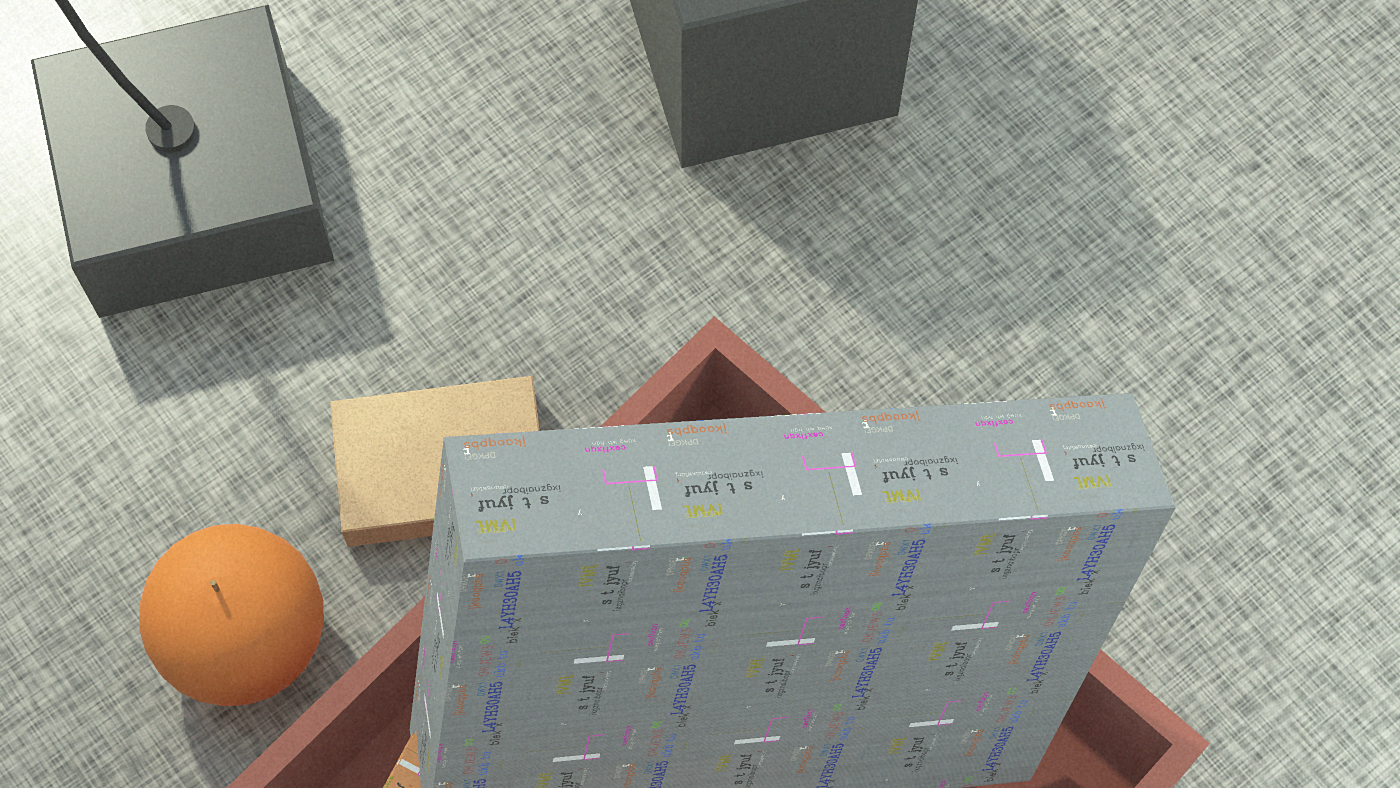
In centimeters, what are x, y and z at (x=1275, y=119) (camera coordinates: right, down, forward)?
(30.3, -14.4, 126.2)

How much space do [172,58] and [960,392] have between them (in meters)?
0.43

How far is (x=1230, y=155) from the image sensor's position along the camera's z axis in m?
1.25

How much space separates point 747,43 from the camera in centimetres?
114.6

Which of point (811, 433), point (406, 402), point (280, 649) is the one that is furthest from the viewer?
point (406, 402)

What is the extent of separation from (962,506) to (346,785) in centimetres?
37.7

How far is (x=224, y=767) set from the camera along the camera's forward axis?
3.696 feet

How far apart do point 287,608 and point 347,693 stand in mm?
53

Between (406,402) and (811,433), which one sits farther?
(406,402)

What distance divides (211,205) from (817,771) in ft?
1.34

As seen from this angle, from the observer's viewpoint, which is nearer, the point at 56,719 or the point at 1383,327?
the point at 56,719

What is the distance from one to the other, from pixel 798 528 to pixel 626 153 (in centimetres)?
42.4

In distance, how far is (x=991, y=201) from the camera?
124.2cm

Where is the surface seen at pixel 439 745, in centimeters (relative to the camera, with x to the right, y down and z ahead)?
(-10.2, 13.8, 94.2)

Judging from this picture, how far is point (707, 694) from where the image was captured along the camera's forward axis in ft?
3.12

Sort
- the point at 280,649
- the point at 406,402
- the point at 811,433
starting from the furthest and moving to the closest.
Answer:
the point at 406,402 > the point at 280,649 > the point at 811,433

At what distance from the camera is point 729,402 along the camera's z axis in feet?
3.85

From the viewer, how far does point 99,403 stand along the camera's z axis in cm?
119.6

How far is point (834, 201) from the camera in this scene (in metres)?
1.24

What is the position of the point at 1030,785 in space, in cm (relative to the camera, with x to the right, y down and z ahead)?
(15.5, 18.3, 112.3)

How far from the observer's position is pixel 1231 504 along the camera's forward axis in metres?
1.18

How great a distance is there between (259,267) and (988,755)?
0.44 m
